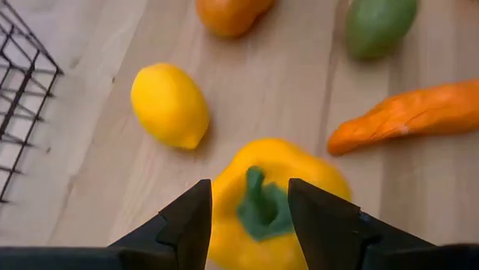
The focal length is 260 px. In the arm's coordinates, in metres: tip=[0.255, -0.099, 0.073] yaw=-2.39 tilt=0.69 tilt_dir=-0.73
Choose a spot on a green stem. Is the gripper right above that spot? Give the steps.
Green stem: pixel (275, 205)
Spot straight below the gripper: (248, 198)
Gap right in the image ≈ 0.012 m
Gap up in the image ≈ -0.003 m
Image right, in the arm's axes = (cos(yaw), sin(yaw)) = (cos(-2.39), sin(-2.39)) = (-0.731, -0.683)
Image up, in the arm's axes = (-sin(yaw), cos(yaw)) = (0.683, -0.731)
Move = gap right × image right + gap up × image up = 0.012 × (-0.731, -0.683) + (-0.003) × (0.683, -0.731) = (-0.011, -0.006) m
Target = tip + move = (0.255, -0.099) + (-0.011, -0.006) = (0.244, -0.105) m
Distance to move = √((-0.011)² + (-0.006)²) = 0.013 m
Lined up (within 0.02 m)? 0.013 < 0.02, so yes
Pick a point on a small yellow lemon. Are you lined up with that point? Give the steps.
Small yellow lemon: pixel (170, 106)
Spot straight below the gripper: (248, 198)
Gap right in the image ≈ -0.049 m
Gap up in the image ≈ 0.065 m
Image right, in the arm's axes = (cos(yaw), sin(yaw)) = (cos(-2.39), sin(-2.39)) = (-0.731, -0.683)
Image up, in the arm's axes = (-sin(yaw), cos(yaw)) = (0.683, -0.731)
Move = gap right × image right + gap up × image up = -0.049 × (-0.731, -0.683) + 0.065 × (0.683, -0.731) = (0.080, -0.014) m
Target = tip + move = (0.255, -0.099) + (0.080, -0.014) = (0.335, -0.113) m
Distance to move = √(0.080² + (-0.014)²) = 0.081 m
Lined up (within 0.02 m)? 0.081 ≥ 0.02, so no
